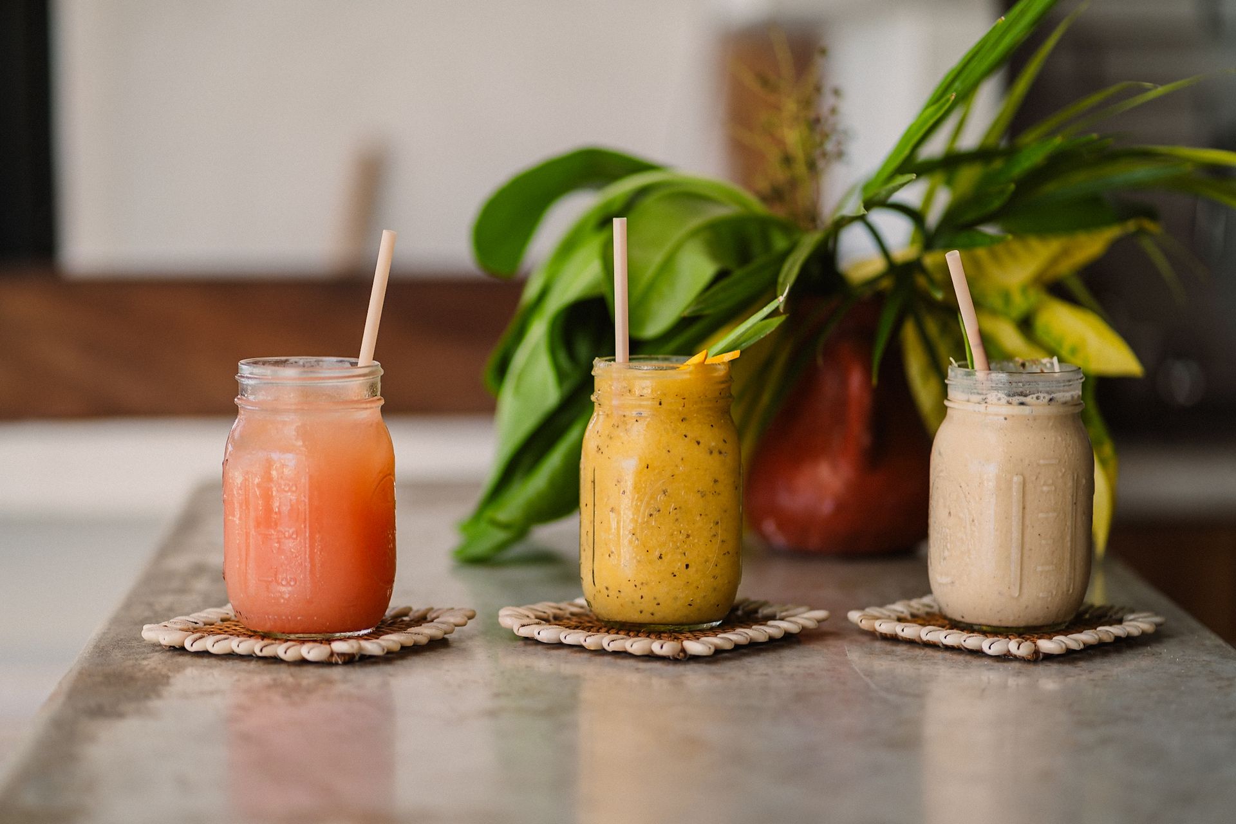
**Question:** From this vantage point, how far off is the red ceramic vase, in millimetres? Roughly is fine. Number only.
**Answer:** 1159

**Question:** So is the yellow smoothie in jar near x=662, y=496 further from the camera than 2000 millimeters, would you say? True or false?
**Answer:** False.

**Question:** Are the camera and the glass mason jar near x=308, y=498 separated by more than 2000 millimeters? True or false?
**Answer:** False.

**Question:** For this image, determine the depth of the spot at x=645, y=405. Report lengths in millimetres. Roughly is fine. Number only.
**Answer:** 949

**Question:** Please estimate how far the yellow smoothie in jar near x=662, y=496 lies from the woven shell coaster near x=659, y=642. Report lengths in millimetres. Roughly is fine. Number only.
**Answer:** 71

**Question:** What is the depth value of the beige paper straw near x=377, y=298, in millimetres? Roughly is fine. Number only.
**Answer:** 934

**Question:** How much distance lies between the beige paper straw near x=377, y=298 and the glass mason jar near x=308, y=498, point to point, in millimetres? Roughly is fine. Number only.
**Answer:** 100

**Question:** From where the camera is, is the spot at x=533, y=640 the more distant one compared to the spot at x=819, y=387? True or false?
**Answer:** False.

